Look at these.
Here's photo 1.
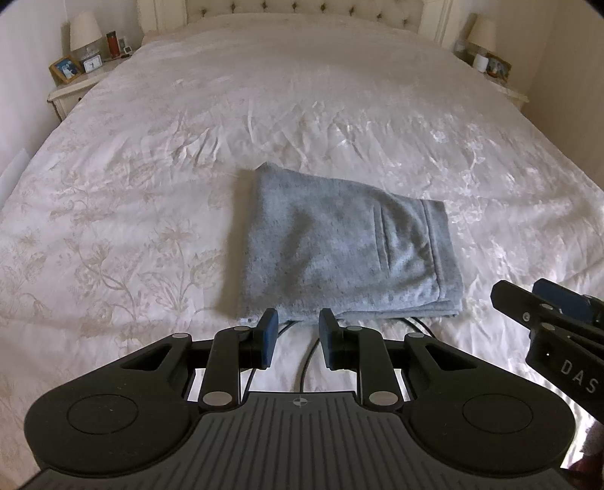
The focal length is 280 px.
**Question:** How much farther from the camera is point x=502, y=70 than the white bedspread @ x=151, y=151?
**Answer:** Roughly 732 millimetres.

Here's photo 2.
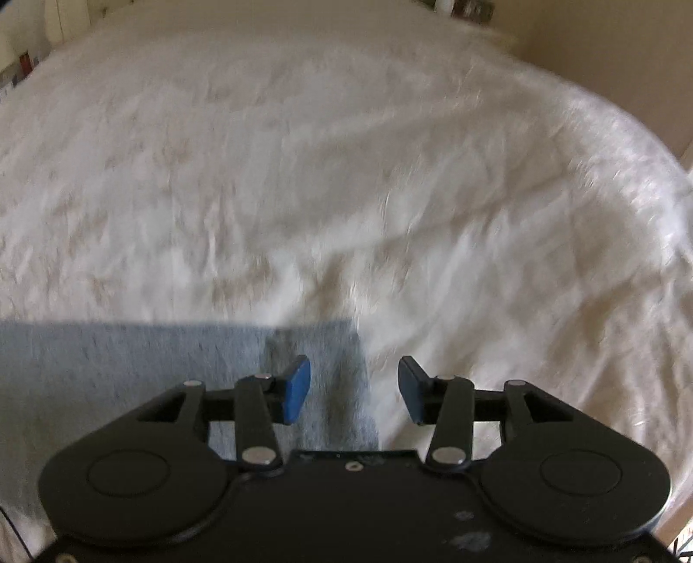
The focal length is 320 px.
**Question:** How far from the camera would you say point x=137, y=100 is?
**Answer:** Point x=137, y=100 sits about 370 millimetres away.

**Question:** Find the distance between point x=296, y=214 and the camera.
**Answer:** About 259 millimetres from the camera.

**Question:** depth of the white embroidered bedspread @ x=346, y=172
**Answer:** The white embroidered bedspread @ x=346, y=172 sits about 285 millimetres away.

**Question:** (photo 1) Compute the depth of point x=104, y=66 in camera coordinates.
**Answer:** The depth is 1007 millimetres.

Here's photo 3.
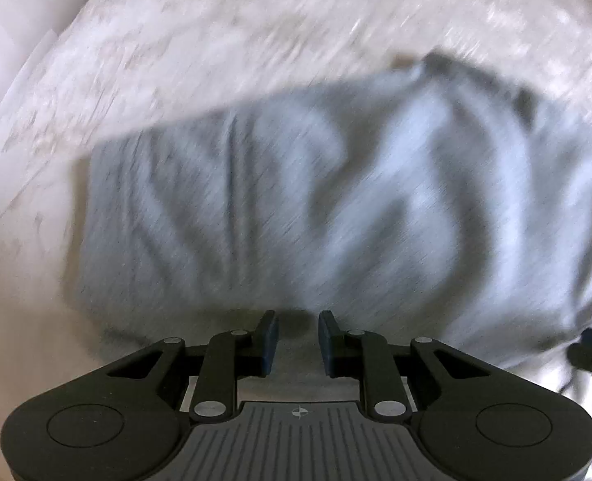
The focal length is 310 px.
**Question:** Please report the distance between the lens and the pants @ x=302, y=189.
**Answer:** Roughly 178 millimetres.

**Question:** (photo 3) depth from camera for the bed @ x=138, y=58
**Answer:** Roughly 259 millimetres.

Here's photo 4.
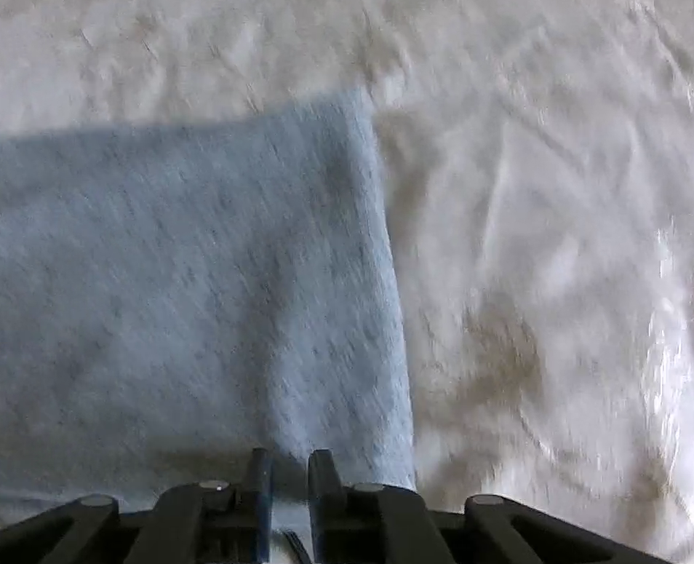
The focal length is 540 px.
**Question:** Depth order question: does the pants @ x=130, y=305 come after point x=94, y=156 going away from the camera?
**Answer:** no

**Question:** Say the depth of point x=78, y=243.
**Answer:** About 230 millimetres.

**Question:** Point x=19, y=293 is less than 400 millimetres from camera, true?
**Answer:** yes

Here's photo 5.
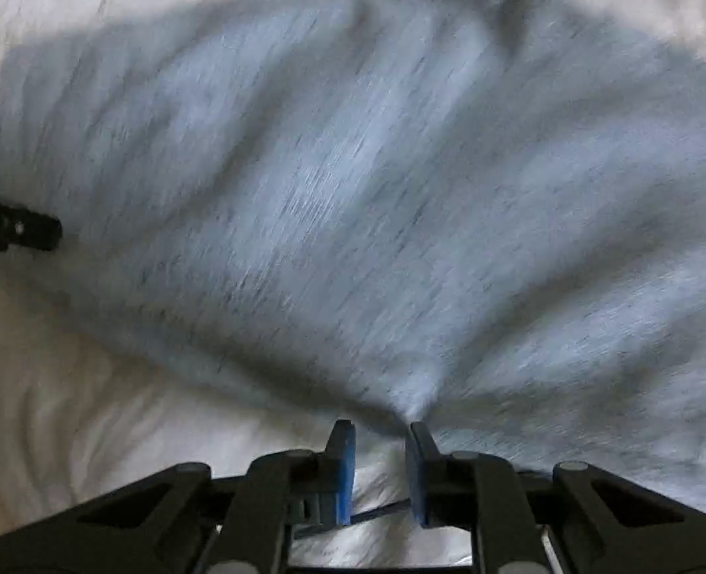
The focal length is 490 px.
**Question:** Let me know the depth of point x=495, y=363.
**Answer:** About 152 millimetres from the camera.

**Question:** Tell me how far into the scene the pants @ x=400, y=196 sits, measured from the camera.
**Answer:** 177 millimetres.

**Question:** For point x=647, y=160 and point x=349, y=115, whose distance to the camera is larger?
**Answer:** Farther: point x=349, y=115

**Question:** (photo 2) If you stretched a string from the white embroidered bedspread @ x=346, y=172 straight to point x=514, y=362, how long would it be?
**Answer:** About 213 millimetres.

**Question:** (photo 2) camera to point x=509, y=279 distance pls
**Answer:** 233 millimetres.

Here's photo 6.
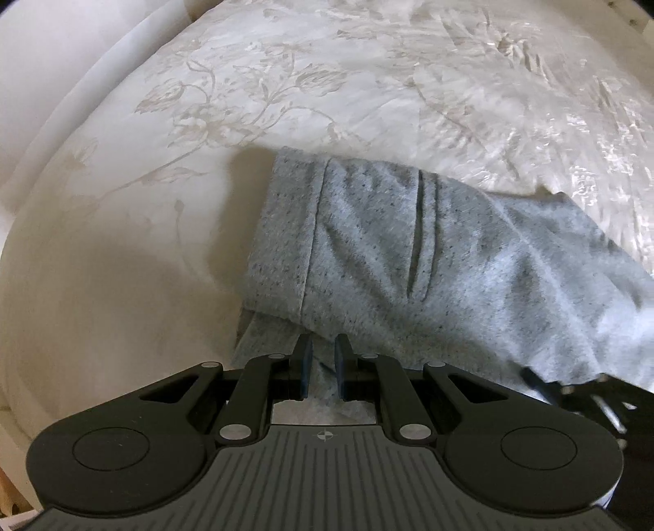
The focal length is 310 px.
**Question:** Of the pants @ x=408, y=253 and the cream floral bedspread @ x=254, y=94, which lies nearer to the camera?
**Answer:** The closer one is the pants.

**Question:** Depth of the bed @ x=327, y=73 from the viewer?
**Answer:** About 295 millimetres.

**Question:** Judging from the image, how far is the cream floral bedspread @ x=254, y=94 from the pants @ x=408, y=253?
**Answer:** Close to 237 millimetres.

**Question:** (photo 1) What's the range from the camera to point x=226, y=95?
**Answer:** About 627 millimetres.

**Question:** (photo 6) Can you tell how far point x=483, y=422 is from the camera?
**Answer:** Looks like 60 millimetres.

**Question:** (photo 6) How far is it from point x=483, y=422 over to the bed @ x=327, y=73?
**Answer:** Around 361 millimetres, point to point.

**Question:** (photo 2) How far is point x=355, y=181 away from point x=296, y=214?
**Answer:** They're about 63 millimetres apart.

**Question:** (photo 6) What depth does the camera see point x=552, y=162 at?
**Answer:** Roughly 279 millimetres from the viewpoint.

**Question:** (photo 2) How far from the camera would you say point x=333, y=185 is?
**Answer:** The camera is 276 millimetres from point x=333, y=185.

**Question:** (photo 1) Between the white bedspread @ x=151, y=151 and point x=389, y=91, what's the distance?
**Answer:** I'd say 686 millimetres.

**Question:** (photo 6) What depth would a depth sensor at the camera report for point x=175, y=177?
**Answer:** About 248 millimetres from the camera.

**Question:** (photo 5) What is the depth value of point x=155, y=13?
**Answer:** Around 286 millimetres.

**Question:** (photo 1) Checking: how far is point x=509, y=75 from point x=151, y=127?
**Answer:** It's about 2192 millimetres.

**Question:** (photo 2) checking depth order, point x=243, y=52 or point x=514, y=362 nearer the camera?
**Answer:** Point x=514, y=362 is the nearer one.

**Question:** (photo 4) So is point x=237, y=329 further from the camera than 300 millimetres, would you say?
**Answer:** no

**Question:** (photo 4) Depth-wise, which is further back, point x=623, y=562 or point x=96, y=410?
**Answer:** Point x=96, y=410 is further away.

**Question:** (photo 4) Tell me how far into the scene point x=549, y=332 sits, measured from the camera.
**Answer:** Around 208 millimetres.

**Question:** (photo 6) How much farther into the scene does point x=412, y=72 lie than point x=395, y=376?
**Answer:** Point x=412, y=72 is farther by 216 millimetres.

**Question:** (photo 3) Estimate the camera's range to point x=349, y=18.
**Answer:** It's about 262 millimetres away.

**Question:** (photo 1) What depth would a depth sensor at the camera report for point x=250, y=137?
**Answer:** Point x=250, y=137 sits about 526 millimetres away.

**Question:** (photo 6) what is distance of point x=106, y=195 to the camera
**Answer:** Somewhere near 239 millimetres.

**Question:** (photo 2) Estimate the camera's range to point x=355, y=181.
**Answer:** Approximately 279 millimetres.

